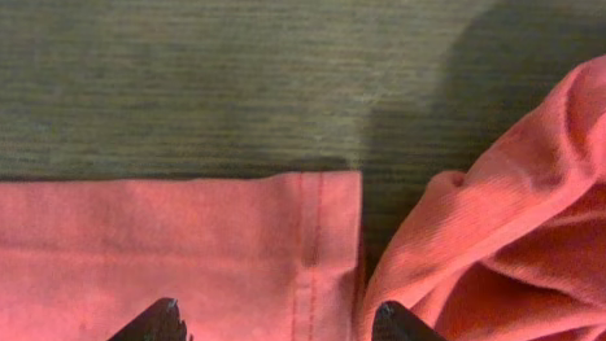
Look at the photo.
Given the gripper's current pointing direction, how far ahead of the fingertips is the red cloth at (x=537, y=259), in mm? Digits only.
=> 25
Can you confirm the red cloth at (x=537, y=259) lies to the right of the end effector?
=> Yep.
